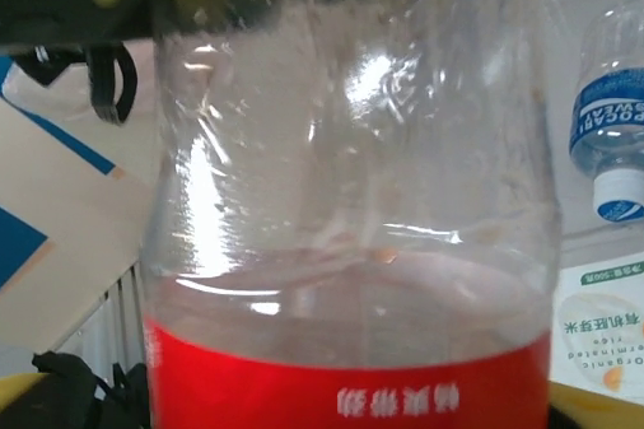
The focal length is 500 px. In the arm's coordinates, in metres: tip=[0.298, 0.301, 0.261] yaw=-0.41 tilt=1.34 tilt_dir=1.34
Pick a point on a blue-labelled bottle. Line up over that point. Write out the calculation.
Blue-labelled bottle: pixel (629, 119)
Going straight down, the gripper lands: below the picture
Error right in the picture ≈ 0.121 m
Error up in the picture ≈ 0.212 m
Picture right, in the arm's axes = (cos(yaw), sin(yaw)) = (cos(-0.41), sin(-0.41)) = (0.917, -0.399)
Picture up, in the arm's axes = (-sin(yaw), cos(yaw)) = (0.399, 0.917)
Move = error right · picture right + error up · picture up = 0.121 · (0.917, -0.399) + 0.212 · (0.399, 0.917) = (0.196, 0.146) m
New position = tip + move = (0.298, 0.301) + (0.196, 0.146) = (0.494, 0.447) m
Distance to move = √(0.196² + 0.146²) = 0.244 m
Lined up before moving (within 0.02 m)? 0.244 ≥ 0.02, so no
